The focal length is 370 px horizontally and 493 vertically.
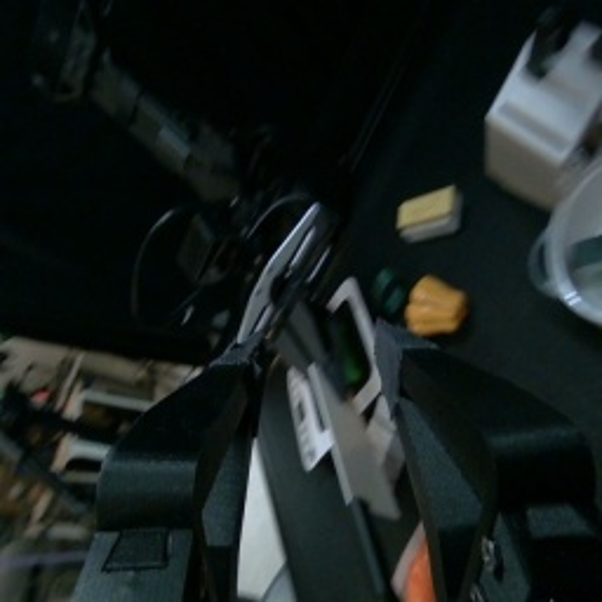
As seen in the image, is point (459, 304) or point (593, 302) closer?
point (593, 302)

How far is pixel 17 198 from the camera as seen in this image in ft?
2.06

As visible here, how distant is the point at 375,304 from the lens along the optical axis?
1.683 ft

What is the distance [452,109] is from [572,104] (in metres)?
0.24

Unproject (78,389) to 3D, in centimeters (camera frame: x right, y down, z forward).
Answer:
(-138.7, 40.8, 229.0)

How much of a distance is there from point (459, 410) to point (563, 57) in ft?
0.93

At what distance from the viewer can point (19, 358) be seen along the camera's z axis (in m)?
2.55

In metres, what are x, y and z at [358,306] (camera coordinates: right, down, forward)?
(0.079, 0.005, 0.504)

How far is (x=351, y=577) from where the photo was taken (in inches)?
17.14

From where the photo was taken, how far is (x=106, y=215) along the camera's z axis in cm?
68.5

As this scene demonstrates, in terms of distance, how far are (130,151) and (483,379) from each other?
0.69 meters

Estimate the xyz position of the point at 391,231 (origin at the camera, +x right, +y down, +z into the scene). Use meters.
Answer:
(0.130, -0.076, 0.528)

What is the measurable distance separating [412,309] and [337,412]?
0.17 metres

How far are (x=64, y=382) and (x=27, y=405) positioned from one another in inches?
82.37

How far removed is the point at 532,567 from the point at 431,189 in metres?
0.47

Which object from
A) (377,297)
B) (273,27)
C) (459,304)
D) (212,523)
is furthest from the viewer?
(273,27)

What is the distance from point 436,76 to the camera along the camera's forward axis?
1.758 feet

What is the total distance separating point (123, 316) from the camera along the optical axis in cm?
78.3

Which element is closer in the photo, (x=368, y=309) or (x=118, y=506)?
(x=118, y=506)

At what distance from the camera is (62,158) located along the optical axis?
0.62 m

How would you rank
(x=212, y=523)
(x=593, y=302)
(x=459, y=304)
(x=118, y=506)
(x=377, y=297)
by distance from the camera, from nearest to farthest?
(x=118, y=506) → (x=212, y=523) → (x=593, y=302) → (x=459, y=304) → (x=377, y=297)

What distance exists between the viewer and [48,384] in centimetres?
258.4

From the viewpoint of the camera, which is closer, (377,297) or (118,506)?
(118,506)
